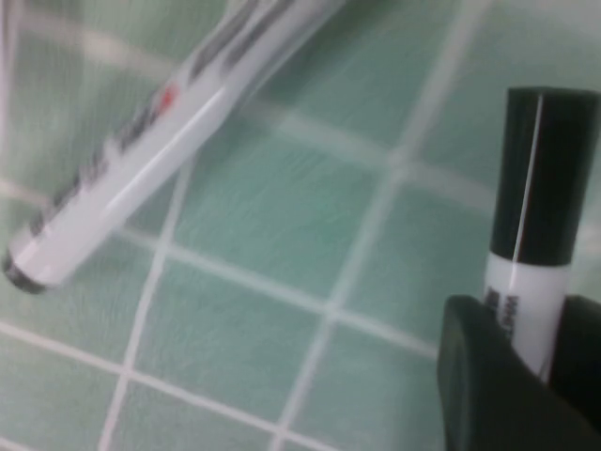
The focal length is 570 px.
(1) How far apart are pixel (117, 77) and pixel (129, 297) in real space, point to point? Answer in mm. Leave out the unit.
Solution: 61
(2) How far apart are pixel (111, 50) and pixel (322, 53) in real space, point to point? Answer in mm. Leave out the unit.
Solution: 51
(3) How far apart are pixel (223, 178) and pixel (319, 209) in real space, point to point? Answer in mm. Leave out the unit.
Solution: 26
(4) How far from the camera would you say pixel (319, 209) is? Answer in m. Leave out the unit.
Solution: 0.147
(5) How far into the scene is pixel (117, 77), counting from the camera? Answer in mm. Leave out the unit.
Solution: 140
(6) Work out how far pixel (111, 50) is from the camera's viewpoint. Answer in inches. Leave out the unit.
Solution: 5.5
